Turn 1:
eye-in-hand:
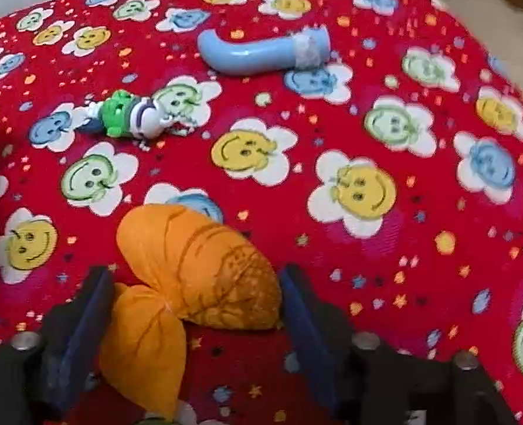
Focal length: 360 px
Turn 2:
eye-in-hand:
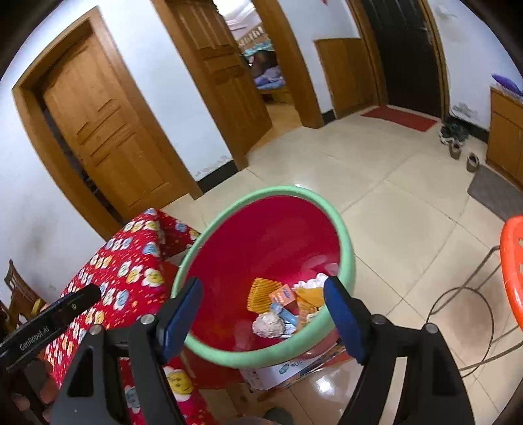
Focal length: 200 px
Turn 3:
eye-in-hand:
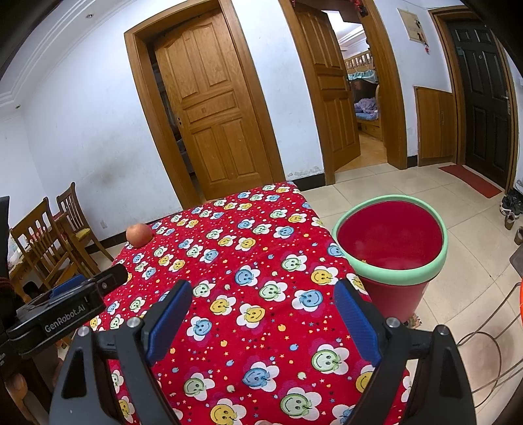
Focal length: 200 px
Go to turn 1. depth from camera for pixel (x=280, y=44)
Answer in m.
0.171 m

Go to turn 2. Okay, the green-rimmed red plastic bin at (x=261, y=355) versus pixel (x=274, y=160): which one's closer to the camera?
The green-rimmed red plastic bin at (x=261, y=355)

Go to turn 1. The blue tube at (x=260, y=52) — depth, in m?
0.172 m

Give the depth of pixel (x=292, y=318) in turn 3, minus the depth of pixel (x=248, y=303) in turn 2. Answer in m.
-0.176 m

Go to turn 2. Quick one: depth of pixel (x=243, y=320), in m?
0.369 m

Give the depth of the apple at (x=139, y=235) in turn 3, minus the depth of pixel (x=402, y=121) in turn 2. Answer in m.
-0.888 m

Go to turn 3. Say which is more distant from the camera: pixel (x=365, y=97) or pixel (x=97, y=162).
Pixel (x=365, y=97)

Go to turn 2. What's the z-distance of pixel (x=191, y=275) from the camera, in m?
0.291 m

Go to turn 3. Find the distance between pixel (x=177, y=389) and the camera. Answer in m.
0.160 m

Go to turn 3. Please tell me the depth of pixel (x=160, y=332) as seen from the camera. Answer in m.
0.069 m

